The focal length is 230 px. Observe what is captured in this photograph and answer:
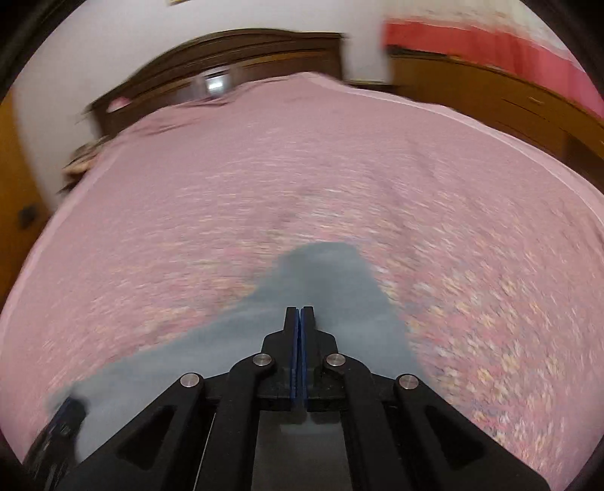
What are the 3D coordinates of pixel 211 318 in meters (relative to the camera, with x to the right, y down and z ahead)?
(-0.060, 0.041, 0.142)

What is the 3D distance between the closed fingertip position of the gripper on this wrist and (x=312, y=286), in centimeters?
2.5

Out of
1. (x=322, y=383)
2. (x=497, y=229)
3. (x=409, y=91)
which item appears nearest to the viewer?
(x=322, y=383)

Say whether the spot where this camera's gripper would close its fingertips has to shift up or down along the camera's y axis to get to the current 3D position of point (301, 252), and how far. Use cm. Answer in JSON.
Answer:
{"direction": "up", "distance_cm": 3.9}

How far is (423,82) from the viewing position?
1495 mm

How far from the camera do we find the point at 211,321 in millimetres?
140

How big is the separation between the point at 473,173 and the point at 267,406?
335 millimetres

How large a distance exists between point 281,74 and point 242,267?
2109 millimetres

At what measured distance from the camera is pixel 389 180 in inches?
9.24

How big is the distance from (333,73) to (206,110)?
1.304 metres

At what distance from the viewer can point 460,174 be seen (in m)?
0.234

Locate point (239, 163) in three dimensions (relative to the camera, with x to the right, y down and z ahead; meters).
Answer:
(-0.097, -0.142, 0.328)

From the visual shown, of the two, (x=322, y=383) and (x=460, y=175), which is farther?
(x=460, y=175)

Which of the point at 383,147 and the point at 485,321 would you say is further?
the point at 383,147

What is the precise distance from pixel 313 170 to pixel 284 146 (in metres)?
0.116

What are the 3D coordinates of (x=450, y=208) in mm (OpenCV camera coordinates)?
(145, -47, 191)

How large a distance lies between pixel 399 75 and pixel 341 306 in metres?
2.653

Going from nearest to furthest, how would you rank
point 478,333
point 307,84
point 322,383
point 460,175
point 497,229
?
point 322,383, point 478,333, point 497,229, point 460,175, point 307,84

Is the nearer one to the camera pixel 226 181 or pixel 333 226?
pixel 333 226

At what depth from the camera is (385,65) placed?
5.899 ft

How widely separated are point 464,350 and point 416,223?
0.378 feet

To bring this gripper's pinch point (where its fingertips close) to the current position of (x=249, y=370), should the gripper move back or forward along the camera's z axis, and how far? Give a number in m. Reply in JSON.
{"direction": "back", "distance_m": 0.059}

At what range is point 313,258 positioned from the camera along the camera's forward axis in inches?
6.52

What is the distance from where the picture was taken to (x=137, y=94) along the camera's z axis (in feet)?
4.100

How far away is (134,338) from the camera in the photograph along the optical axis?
0.439ft

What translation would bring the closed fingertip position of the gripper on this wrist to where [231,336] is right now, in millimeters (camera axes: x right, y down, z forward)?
(-44, 12, 2)

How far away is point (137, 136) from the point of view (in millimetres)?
1070
